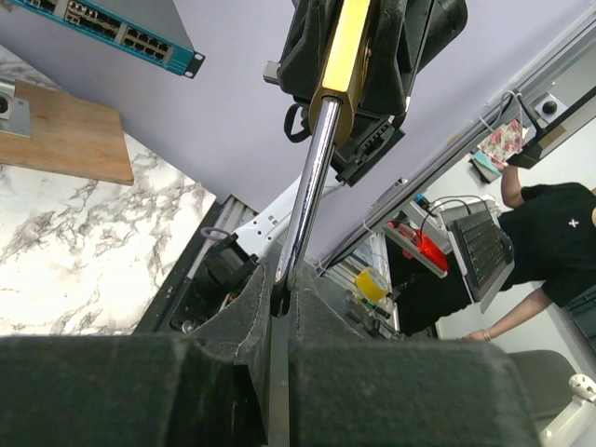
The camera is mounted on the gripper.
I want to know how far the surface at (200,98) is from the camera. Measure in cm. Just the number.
79
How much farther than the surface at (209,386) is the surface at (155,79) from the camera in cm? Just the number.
74
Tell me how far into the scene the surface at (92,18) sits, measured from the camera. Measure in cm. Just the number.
45
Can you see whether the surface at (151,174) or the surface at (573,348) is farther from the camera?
surface at (573,348)
